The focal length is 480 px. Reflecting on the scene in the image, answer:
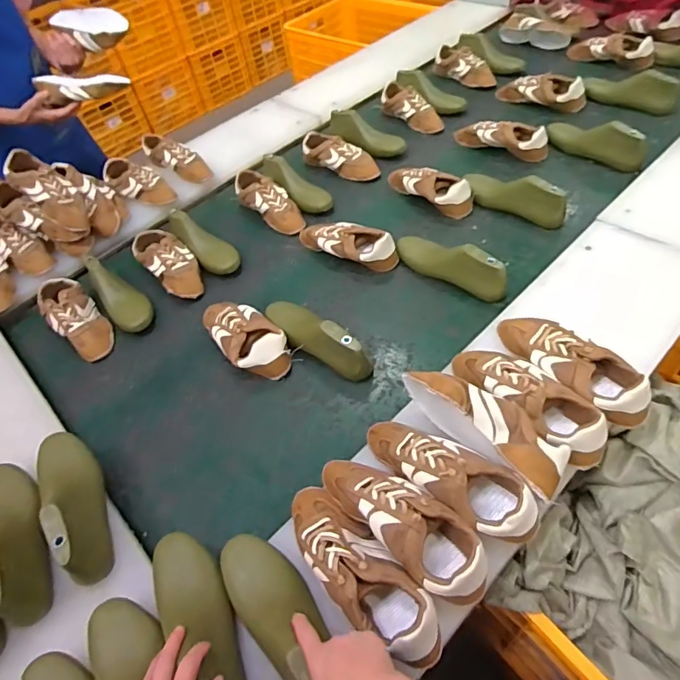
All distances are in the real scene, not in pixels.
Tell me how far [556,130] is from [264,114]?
33.89 inches

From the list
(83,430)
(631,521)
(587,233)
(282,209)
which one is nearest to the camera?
(631,521)

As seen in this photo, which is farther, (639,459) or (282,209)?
(282,209)

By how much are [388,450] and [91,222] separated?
902mm

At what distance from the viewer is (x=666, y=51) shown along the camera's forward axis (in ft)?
4.604

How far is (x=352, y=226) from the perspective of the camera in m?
1.037

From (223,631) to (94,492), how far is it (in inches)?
10.78

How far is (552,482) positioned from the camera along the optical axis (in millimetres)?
596

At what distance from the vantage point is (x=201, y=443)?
81.0 cm

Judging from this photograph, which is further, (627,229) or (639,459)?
(627,229)

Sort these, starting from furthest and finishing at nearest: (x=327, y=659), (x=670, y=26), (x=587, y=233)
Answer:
1. (x=670, y=26)
2. (x=587, y=233)
3. (x=327, y=659)

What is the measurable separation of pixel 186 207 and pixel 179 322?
1.320 ft

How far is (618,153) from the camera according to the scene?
111.5 cm

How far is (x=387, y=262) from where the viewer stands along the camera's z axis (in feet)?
3.349

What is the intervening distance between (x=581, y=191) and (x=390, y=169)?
18.52 inches

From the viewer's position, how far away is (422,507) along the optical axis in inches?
22.75

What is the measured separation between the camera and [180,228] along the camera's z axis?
3.695ft

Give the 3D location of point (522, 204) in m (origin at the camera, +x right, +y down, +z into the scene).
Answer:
(0.402, -0.298, 1.047)

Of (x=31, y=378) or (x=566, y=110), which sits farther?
(x=566, y=110)

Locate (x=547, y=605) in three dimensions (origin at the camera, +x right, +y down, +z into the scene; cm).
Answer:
(29.9, 38.2, 68.5)

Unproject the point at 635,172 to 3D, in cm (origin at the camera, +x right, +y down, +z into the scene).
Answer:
(68.4, -38.7, 110.2)

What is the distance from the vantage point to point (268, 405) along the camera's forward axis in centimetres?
84.2

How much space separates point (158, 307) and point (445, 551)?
76.0cm
